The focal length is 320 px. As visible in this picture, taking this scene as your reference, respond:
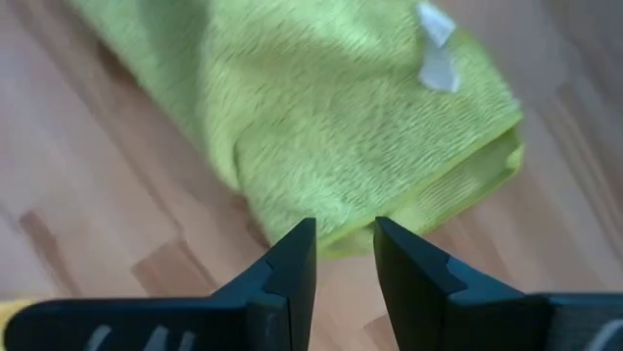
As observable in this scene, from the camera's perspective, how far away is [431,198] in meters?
0.168

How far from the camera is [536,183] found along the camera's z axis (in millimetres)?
162

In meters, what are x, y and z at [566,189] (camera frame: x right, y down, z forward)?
(0.132, 0.007, 0.161)

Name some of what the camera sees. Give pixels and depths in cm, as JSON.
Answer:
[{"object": "small white tag", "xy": [437, 58], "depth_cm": 16.0}, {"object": "lime green towel", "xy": [332, 117], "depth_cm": 17.0}]

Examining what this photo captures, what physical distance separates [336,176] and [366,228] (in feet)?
0.106

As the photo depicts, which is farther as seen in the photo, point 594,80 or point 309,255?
point 594,80

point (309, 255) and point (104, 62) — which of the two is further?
point (104, 62)

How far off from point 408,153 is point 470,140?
0.031 meters

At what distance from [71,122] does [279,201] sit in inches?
5.22

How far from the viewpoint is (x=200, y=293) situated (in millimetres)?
187

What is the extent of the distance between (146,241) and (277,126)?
0.104 metres

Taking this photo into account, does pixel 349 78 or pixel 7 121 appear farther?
pixel 7 121

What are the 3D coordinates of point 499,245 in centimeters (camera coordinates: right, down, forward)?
(10.0, 3.7, 16.7)

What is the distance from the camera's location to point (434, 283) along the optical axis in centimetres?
6.3

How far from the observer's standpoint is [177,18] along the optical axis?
0.561 feet

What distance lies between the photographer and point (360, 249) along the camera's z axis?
0.173 m

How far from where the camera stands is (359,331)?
0.588 feet

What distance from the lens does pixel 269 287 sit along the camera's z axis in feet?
0.198
